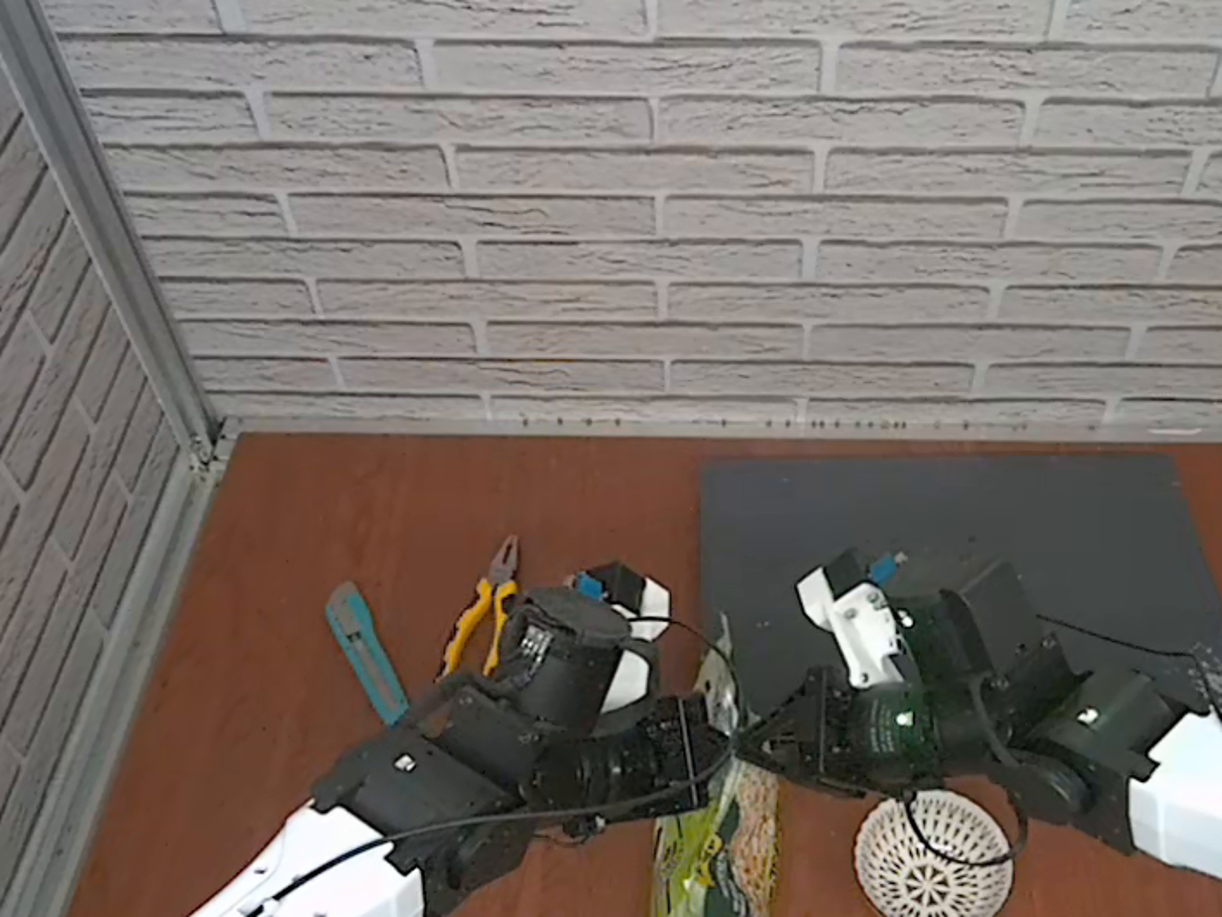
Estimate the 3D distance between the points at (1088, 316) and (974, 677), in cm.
63.8
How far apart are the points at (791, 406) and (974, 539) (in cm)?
25.4
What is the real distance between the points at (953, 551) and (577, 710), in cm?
21.5
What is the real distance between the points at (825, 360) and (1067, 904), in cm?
55.3
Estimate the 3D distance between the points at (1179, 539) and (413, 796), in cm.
80.7
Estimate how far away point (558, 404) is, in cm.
124.6
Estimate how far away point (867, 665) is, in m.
0.735
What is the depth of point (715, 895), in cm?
77.4
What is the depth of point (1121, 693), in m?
0.617
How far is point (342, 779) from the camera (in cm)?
55.5
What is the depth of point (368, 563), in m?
1.134
